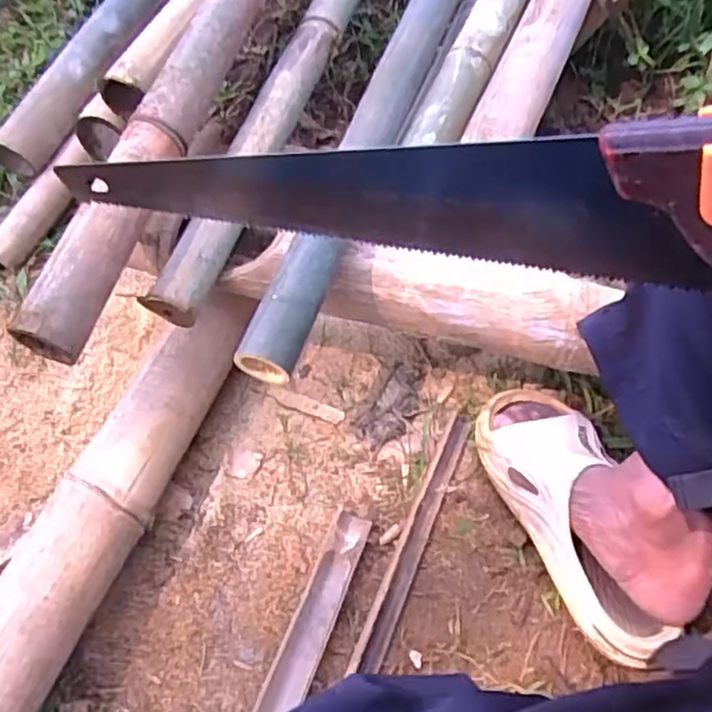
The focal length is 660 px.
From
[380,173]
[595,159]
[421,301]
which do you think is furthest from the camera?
[421,301]

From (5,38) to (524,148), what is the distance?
1098mm

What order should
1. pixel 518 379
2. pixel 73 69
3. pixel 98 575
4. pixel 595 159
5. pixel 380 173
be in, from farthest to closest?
pixel 73 69 > pixel 518 379 > pixel 98 575 > pixel 380 173 > pixel 595 159

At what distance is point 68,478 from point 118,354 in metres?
0.209

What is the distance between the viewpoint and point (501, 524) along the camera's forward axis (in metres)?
0.672

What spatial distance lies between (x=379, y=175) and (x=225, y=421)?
433mm

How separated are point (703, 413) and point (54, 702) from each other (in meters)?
0.591

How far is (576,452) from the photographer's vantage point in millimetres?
627

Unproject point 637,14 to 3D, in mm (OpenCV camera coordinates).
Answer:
(379, -460, 875)

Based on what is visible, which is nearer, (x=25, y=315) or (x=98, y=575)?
(x=25, y=315)

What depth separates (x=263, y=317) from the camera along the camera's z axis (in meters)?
0.550

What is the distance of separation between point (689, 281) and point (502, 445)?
319 millimetres

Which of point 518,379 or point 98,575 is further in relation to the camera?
point 518,379

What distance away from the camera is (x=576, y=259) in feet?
1.241

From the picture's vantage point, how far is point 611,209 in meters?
0.336

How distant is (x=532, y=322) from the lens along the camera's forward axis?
643 mm

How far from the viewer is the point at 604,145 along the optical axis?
296 mm

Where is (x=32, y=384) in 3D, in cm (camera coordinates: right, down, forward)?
(-37.5, 3.3, 75.3)

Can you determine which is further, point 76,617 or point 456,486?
point 456,486

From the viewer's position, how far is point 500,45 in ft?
2.455

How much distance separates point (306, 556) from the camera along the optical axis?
0.652 meters

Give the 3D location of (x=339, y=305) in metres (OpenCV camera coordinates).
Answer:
(-0.016, -0.052, 0.660)

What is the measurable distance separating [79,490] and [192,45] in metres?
0.440
